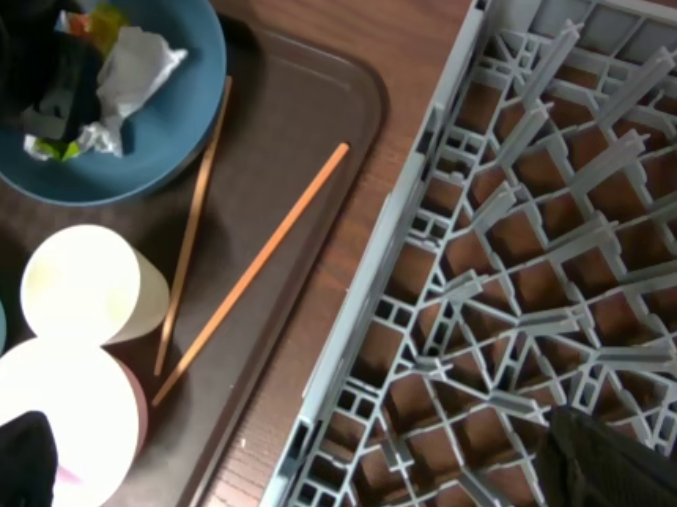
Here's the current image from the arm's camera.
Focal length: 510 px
The vertical direction in the image that takes the gripper away from the brown tray at (306, 95) is down.
As viewed by the camera, the brown tray at (306, 95) sits, relative to the gripper fingers, on the right.
